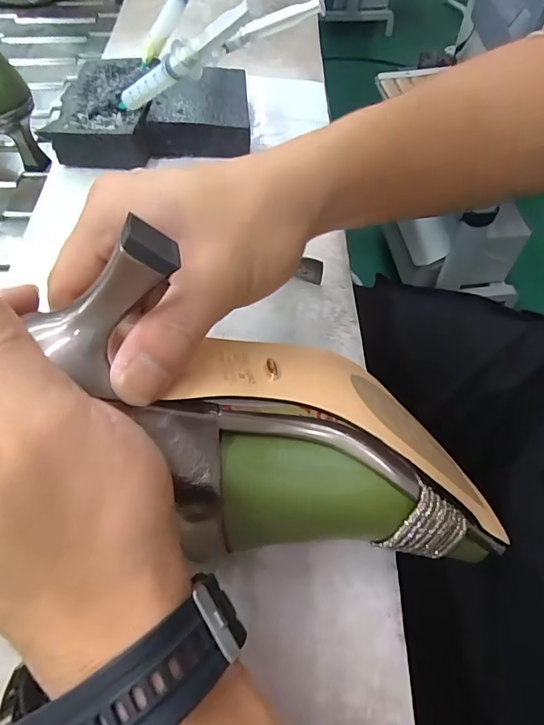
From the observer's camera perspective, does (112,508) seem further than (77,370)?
No

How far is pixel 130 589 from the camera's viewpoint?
134 millimetres

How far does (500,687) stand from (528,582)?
67 mm

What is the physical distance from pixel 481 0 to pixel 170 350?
1958mm

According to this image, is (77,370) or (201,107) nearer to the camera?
(77,370)

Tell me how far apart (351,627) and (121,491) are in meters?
0.145

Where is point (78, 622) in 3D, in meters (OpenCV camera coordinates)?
(-0.053, 0.070, 0.130)

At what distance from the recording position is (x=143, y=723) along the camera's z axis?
0.402 feet

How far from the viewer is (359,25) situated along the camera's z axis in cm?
189.5

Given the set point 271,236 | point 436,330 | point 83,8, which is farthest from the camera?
point 83,8

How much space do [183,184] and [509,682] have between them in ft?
1.167

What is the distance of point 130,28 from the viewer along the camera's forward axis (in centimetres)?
51.2

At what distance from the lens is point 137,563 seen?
0.137 m

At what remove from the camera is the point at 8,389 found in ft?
0.431

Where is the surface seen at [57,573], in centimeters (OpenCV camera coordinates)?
(-5.8, 5.6, 12.8)

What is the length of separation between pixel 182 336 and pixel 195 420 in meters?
0.036

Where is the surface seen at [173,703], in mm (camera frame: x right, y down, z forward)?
(-26, 88, 126)

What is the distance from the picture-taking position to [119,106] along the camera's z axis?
375 mm

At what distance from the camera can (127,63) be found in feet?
1.339

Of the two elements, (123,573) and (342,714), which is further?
(342,714)

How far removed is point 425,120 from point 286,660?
0.865 ft

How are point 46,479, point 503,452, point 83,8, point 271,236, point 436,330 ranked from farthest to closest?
point 83,8, point 436,330, point 503,452, point 271,236, point 46,479

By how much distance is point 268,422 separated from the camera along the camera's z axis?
194 millimetres
